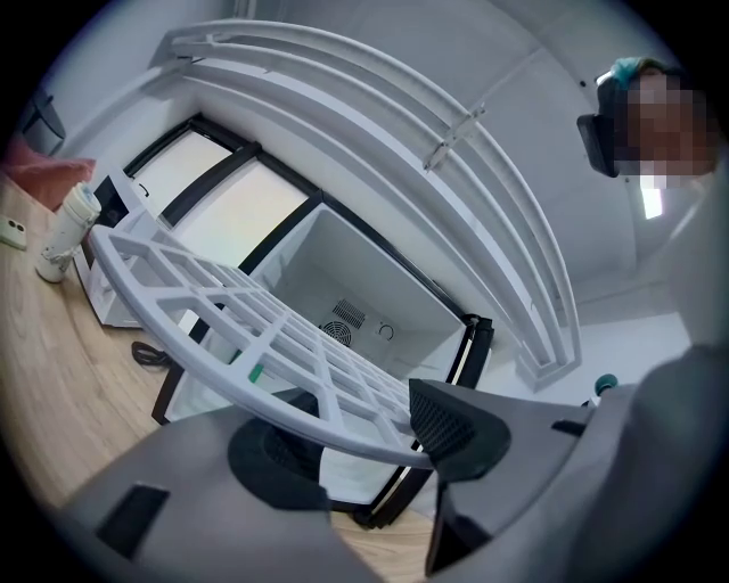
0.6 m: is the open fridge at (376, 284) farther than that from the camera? No
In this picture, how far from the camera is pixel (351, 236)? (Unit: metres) Its depth is about 0.286 m.
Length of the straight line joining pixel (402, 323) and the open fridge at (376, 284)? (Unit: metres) Looks like 0.170 m.
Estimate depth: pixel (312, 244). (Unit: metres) I'd say 0.338 m.
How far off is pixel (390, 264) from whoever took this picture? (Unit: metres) 0.298 m.
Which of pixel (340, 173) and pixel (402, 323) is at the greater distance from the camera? Pixel (340, 173) sits farther back.
